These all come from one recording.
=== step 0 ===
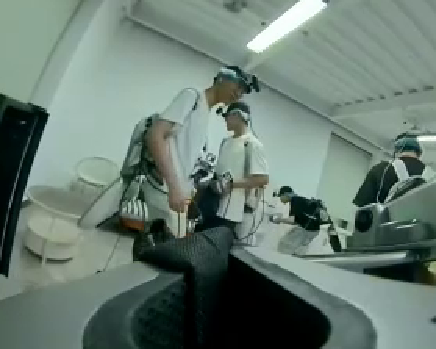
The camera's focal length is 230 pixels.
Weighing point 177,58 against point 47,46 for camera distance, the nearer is point 47,46.
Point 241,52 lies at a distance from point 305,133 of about 1.83 m.
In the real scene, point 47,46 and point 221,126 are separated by 2.50 m, point to point.
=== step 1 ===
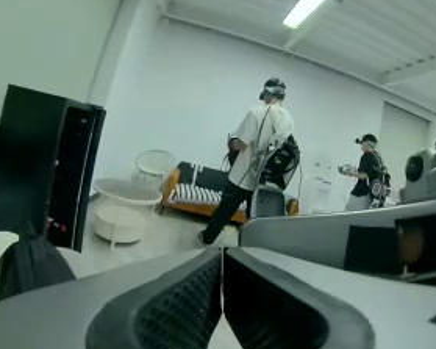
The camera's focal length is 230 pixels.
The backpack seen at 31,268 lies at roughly 0.57 m from the camera.
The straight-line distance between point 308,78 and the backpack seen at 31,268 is 3.91 m.
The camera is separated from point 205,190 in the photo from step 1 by 3.23 m.
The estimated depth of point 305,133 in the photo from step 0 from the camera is 4.02 m.
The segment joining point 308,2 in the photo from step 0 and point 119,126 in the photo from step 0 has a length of 2.69 m.
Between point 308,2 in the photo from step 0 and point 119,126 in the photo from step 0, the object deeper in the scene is point 119,126 in the photo from step 0.
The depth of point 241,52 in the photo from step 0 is 3.32 m.
